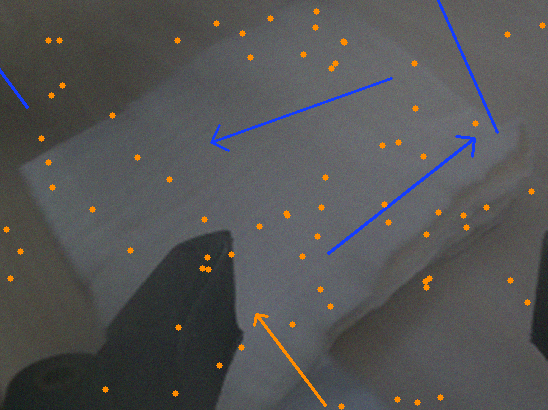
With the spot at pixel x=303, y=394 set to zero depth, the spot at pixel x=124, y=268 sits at 2 in.
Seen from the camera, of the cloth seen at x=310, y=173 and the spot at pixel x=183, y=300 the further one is the cloth seen at x=310, y=173.
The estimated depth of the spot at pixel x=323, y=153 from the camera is 8 in.
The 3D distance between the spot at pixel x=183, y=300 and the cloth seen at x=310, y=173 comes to 5 in.
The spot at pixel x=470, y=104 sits 8 in from the camera.
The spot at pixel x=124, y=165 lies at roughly 9 in from the camera.
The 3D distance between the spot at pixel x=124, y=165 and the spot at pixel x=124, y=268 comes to 2 in.
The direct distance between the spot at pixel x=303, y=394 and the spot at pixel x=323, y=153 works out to 3 in.
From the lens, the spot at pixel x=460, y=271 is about 7 in away.
